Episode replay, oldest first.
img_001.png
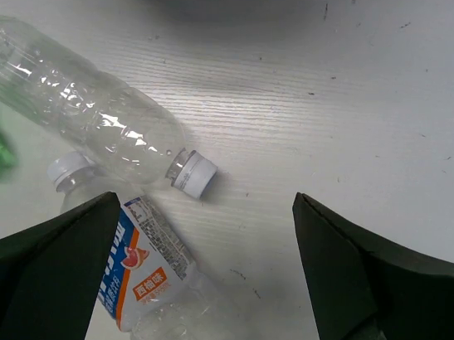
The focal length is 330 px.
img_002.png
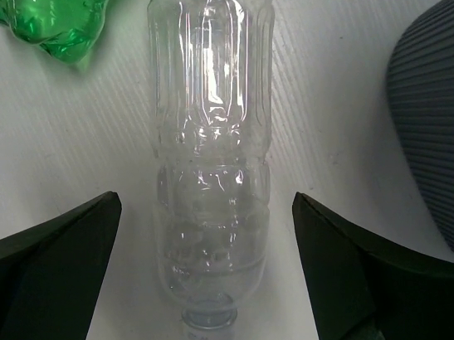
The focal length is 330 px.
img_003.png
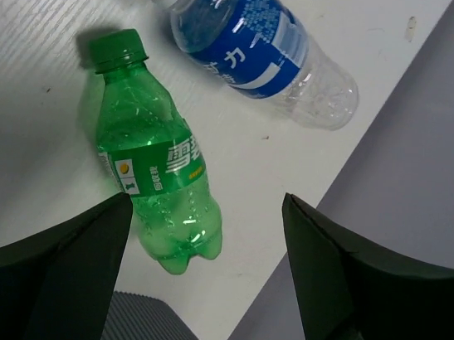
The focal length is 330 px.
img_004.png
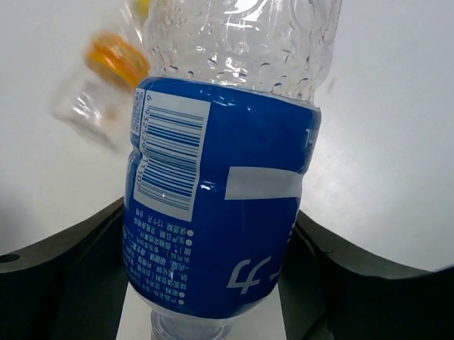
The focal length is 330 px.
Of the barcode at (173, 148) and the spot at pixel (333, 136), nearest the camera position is the barcode at (173, 148).
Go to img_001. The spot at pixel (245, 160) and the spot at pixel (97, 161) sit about 11.6 centimetres from each other.
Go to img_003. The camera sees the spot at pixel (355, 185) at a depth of 45.4 centimetres.
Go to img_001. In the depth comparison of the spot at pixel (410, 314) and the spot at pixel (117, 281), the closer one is the spot at pixel (410, 314).
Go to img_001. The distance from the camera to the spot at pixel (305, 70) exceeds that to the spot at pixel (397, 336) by 19.9 centimetres.
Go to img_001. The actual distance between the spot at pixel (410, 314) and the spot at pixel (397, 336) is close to 0.9 centimetres.
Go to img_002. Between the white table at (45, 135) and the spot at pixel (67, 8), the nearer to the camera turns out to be the spot at pixel (67, 8).
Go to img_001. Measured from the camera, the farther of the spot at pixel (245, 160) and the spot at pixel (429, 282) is the spot at pixel (245, 160).
